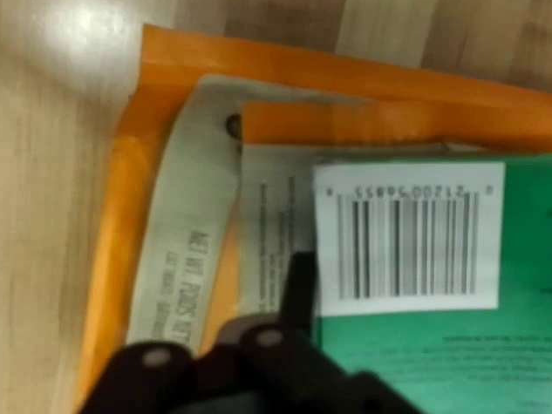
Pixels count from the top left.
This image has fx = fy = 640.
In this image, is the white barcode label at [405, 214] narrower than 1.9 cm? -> no
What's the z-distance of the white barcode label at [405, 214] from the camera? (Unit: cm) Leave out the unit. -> 14.6
